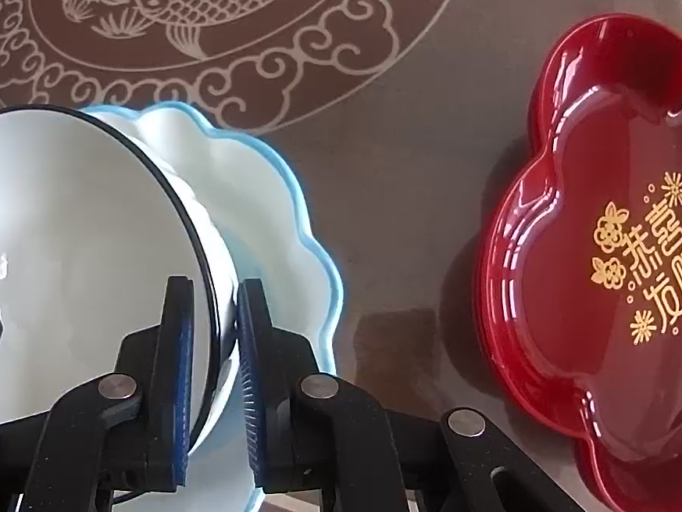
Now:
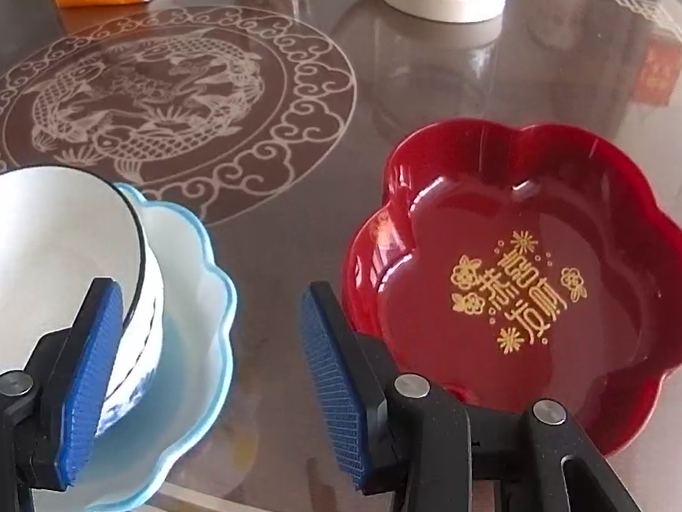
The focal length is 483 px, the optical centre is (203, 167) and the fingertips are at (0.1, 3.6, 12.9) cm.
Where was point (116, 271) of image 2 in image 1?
[185, 266]
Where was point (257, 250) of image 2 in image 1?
[361, 158]
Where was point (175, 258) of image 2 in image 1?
[260, 197]
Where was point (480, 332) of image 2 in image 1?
[615, 313]
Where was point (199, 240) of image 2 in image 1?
[288, 191]
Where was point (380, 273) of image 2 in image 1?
[523, 222]
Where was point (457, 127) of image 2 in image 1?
[620, 26]
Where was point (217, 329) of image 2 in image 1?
[322, 319]
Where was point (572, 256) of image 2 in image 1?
out of view
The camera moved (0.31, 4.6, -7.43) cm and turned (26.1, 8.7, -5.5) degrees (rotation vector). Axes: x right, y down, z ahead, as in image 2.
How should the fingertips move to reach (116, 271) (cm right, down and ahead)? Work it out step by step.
Same point in image 1: (185, 266)
Lens distortion: small
With the camera's turn undone = (185, 266) rotated by (-26.1, -8.7, 5.5) degrees = (71, 539)
Parallax in y = 539 - 271 = 268 px
Pixels from centre = 539 - 167 = 372 px
Depth = (focal length × move down - pixels from centre × move ahead) / parallax = (483 × 4.6 - 372 × (-7.43)) / 268 = (2221.8 - (-2763.96)) / 268 = 4985.76 / 268 = 18.6 cm
Right of the camera ≈ -3.5 cm
Down from the camera ≈ 4.1 cm
Offset = (right, down, depth) - fingertips = (-3.5, 4.1, 18.6) - (0.1, 3.6, 12.9) = (-3.6, 0.5, 5.7) cm
Between the fingers? no
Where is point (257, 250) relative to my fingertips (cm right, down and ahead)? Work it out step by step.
Same point in image 1: (361, 158)
Lens distortion: small
With the camera's turn undone = (361, 158) rotated by (-26.1, -8.7, 5.5) degrees = (283, 402)
Parallax in y = 402 - 250 = 152 px
Pixels from centre = 402 - 167 = 235 px
Depth = (focal length × move down - pixels from centre × move ahead) / parallax = (483 × 4.6 - 235 × (-7.43)) / 152 = (2221.8 - (-1746.05)) / 152 = 3967.85 / 152 = 26.1 cm
Right of the camera = (x - centre x) × depth / focal length = (257 - 203) × 26.1 / 483 = 2.9 cm
Down from the camera = (y - centre y) × depth / focal length = (250 - 167) × 26.1 / 483 = 4.5 cm
Offset = (right, down, depth) - fingertips = (2.9, 4.5, 26.1) - (0.1, 3.6, 12.9) = (2.8, 0.9, 13.2) cm
Between the fingers? no
